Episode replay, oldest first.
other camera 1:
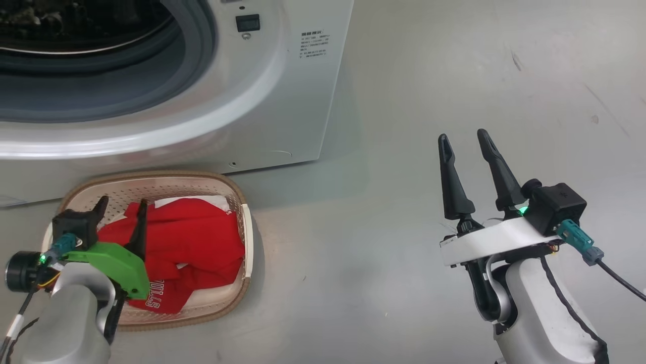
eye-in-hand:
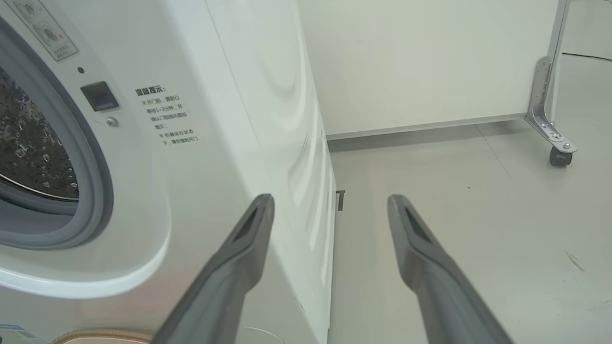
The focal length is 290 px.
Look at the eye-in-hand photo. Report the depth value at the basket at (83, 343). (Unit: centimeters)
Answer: 41.2
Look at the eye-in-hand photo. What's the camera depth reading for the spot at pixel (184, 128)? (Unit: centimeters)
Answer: 20.4
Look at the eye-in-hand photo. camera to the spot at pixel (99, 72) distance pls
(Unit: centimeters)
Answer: 20.2
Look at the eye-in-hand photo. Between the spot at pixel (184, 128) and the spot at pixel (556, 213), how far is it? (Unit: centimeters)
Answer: 67.9
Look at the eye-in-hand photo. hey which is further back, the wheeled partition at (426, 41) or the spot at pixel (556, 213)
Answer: wheeled partition at (426, 41)
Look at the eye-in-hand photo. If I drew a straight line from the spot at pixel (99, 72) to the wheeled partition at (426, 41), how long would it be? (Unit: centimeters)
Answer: 66.7
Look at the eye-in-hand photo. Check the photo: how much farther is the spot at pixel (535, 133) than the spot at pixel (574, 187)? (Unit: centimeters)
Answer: 18.7
